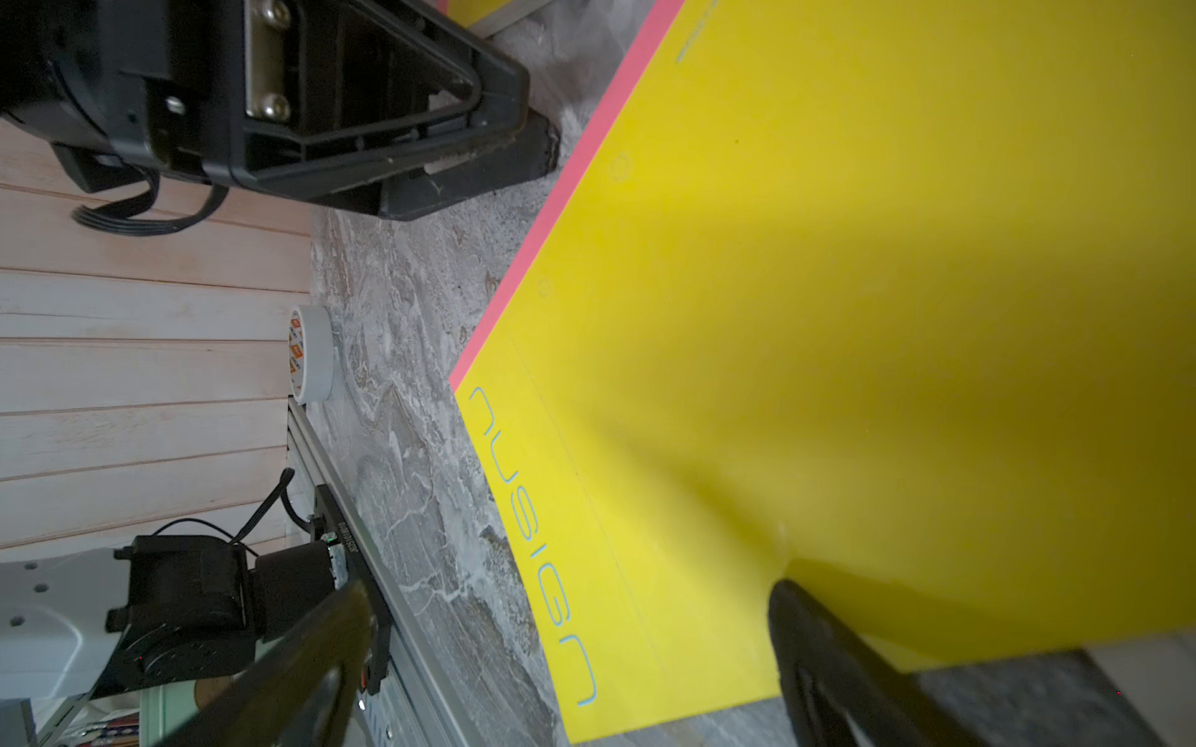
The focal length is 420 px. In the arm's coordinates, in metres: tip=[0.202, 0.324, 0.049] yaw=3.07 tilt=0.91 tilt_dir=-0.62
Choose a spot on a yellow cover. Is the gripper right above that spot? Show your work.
Yellow cover: pixel (828, 356)
Spot straight below the gripper: (680, 551)
Error right in the picture ≈ 0.037 m
Error up in the picture ≈ 0.054 m
Picture right, in the arm's axes = (cos(yaw), sin(yaw)) = (cos(3.07), sin(3.07)) = (-0.997, 0.072)
Picture up, in the arm's axes = (-sin(yaw), cos(yaw)) = (-0.072, -0.997)
Move = error right × picture right + error up × picture up = 0.037 × (-0.997, 0.072) + 0.054 × (-0.072, -0.997) = (-0.041, -0.051) m
New position = tip + move = (0.202, 0.324) + (-0.041, -0.051) = (0.161, 0.273) m
Length of the move = √((-0.041)² + (-0.051)²) = 0.065 m
Lined up (within 0.02 m)? 0.065 ≥ 0.02, so no
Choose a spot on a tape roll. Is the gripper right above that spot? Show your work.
Tape roll: pixel (309, 317)
Spot straight below the gripper: (680, 551)
Error right in the picture ≈ -0.412 m
Error up in the picture ≈ 0.083 m
Picture right, in the arm's axes = (cos(yaw), sin(yaw)) = (cos(3.07), sin(3.07)) = (-0.997, 0.072)
Picture up, in the arm's axes = (-sin(yaw), cos(yaw)) = (-0.072, -0.997)
Move = error right × picture right + error up × picture up = -0.412 × (-0.997, 0.072) + 0.083 × (-0.072, -0.997) = (0.405, -0.112) m
New position = tip + move = (0.202, 0.324) + (0.405, -0.112) = (0.607, 0.212) m
Length of the move = √(0.405² + (-0.112)²) = 0.420 m
Lined up (within 0.02 m)? 0.420 ≥ 0.02, so no
